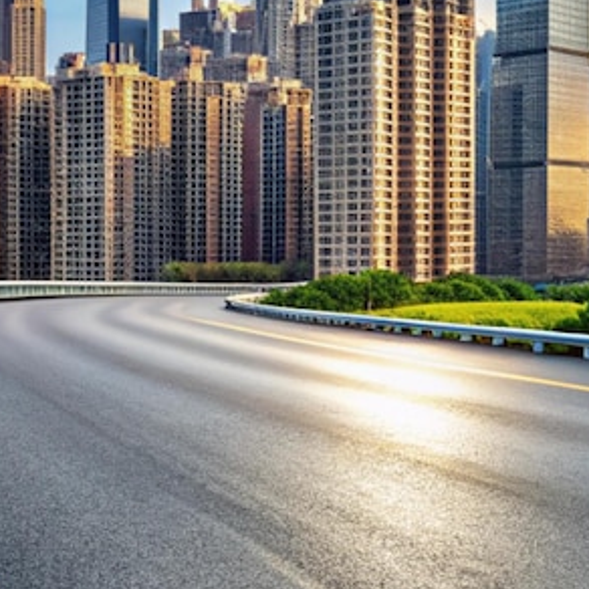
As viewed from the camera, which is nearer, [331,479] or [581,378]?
[331,479]

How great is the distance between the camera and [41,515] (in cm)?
669

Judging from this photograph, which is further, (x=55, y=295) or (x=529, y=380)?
(x=55, y=295)

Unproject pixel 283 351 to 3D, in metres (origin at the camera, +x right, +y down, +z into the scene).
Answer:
(-0.17, 0.93, 17.41)

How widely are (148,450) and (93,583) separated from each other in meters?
3.28

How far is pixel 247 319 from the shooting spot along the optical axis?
89.6ft

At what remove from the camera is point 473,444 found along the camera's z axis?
8650mm

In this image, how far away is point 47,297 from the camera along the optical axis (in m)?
45.2

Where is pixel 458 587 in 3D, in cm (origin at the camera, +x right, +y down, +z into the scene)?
(77, 136, 500)

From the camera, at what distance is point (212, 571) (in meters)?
5.36

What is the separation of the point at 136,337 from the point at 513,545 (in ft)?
51.0

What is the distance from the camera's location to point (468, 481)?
7.27m

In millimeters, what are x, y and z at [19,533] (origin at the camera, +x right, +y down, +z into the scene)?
(-1576, 1359, 6285)

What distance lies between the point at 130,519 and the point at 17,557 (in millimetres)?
834

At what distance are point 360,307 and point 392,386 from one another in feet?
110

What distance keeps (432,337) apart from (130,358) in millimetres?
6947

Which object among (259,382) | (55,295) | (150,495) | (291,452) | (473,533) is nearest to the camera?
(473,533)

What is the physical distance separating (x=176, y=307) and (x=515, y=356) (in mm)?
19858

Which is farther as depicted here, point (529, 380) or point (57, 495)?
point (529, 380)

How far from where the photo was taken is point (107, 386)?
12904mm

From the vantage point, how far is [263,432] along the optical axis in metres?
9.28

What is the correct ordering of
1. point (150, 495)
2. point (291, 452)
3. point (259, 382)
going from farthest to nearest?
point (259, 382)
point (291, 452)
point (150, 495)

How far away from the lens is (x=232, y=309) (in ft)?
109
